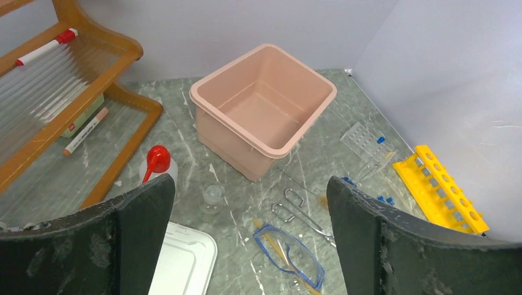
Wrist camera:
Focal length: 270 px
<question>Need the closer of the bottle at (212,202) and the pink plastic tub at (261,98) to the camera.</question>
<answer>It's the bottle.</answer>
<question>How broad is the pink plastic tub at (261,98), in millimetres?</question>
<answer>Roughly 213 millimetres.</answer>
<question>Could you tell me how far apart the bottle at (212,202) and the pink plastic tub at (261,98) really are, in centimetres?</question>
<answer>That's roughly 37.9 centimetres.</answer>
